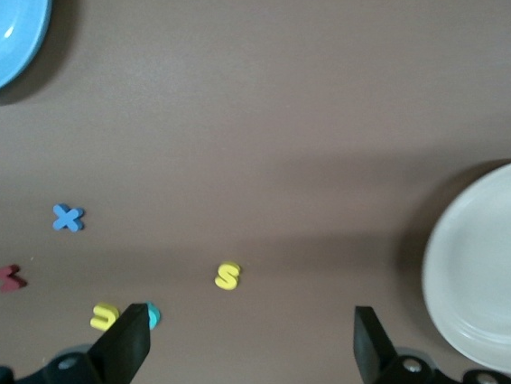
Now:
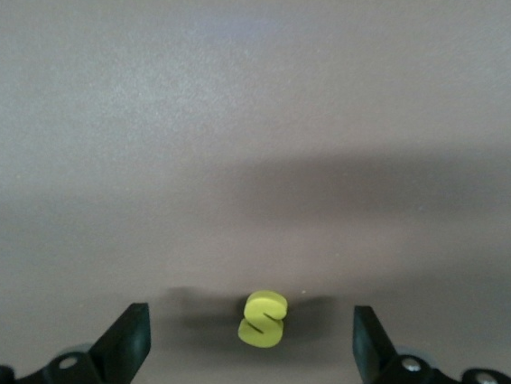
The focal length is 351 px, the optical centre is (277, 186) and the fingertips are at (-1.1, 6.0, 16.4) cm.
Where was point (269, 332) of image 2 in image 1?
[230, 281]
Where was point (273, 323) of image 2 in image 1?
[232, 278]
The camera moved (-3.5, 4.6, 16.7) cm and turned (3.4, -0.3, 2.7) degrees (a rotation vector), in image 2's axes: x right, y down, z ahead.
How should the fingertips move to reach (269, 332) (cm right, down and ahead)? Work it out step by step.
In image 1: (230, 281)
Lens distortion: small
Without the rotation = (230, 281) rotated by (-3.4, 0.3, -2.7) degrees = (236, 306)
Parallax in x = 236 − 269 = -33 px
Pixels from centre = 236 − 277 = -41 px
Depth = (focal length × move right − pixels from centre × move ahead) / parallax = (351 × (-3.5) − (-41) × 16.7) / (-33) = (-1228.5 − (-684.7)) / (-33) = -543.8 / (-33) = 16.5 cm
Right of the camera = (x − centre x) × depth / focal length = (269 − 277) × 16.5 / 351 = -0.4 cm
Down from the camera = (y − centre y) × depth / focal length = (332 − 186) × 16.5 / 351 = 6.9 cm
From the fingertips = (right, down, depth) − fingertips = (-0.4, 6.9, 16.5) − (-1.1, 6.0, 16.4) = (0.7, 0.9, 0.1) cm
Would closing now pinch that exact spot? yes
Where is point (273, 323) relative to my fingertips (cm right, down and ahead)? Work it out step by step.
In image 1: (232, 278)
Lens distortion: small
Without the rotation = (232, 278) rotated by (-3.4, 0.3, -2.7) degrees = (238, 303)
Parallax in x = 238 − 273 = -35 px
Pixels from centre = 238 − 277 = -39 px
Depth = (focal length × move right − pixels from centre × move ahead) / parallax = (351 × (-3.5) − (-39) × 16.7) / (-35) = (-1228.5 − (-651.3)) / (-35) = -577.2 / (-35) = 16.5 cm
Right of the camera = (x − centre x) × depth / focal length = (273 − 277) × 16.5 / 351 = -0.2 cm
Down from the camera = (y − centre y) × depth / focal length = (323 − 186) × 16.5 / 351 = 6.4 cm
From the fingertips = (right, down, depth) − fingertips = (-0.2, 6.4, 16.5) − (-1.1, 6.0, 16.4) = (0.9, 0.4, 0.1) cm
Would closing now pinch that exact spot? yes
